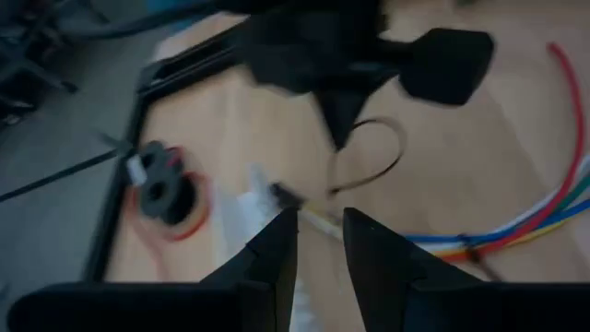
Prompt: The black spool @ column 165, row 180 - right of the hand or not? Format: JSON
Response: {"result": false}

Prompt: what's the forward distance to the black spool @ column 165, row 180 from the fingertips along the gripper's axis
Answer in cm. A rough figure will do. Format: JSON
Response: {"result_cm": 23}

